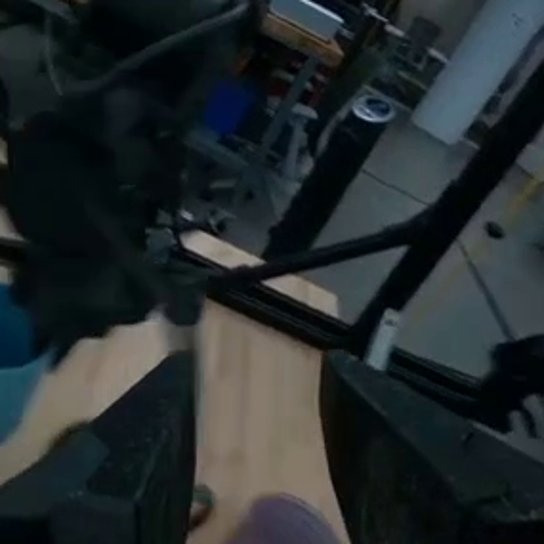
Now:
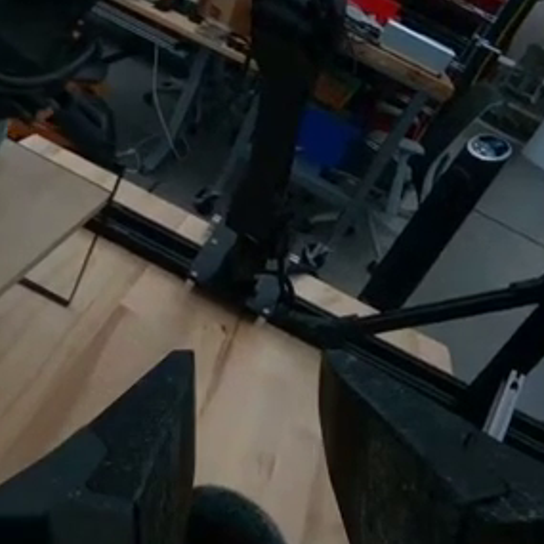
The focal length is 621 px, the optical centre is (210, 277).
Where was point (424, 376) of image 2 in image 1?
[311, 320]
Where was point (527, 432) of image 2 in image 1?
[406, 366]
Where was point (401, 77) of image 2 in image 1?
[292, 43]
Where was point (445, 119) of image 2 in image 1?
[337, 85]
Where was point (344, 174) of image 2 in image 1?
[241, 140]
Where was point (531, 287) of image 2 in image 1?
[400, 230]
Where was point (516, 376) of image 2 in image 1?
[391, 314]
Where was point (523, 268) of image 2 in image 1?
hidden
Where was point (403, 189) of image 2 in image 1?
[299, 155]
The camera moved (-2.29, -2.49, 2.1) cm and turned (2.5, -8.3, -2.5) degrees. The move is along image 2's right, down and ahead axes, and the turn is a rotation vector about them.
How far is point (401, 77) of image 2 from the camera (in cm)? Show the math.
Same point in image 1: (292, 43)
Lens distortion: small
Corrected for the turn = (292, 43) rotated by (-2.5, 8.3, 2.5) degrees = (394, 73)
Disparity in x = 394 - 401 = -7 px, too small to triangulate
Estimated depth ≈ 260.9 cm
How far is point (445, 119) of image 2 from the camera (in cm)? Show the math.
Same point in image 1: (337, 85)
Lens distortion: small
Corrected for the turn = (337, 85) rotated by (-2.5, 8.3, 2.5) degrees = (440, 115)
Disparity in x = 440 - 445 = -5 px, too small to triangulate
Estimated depth ≈ 292.1 cm
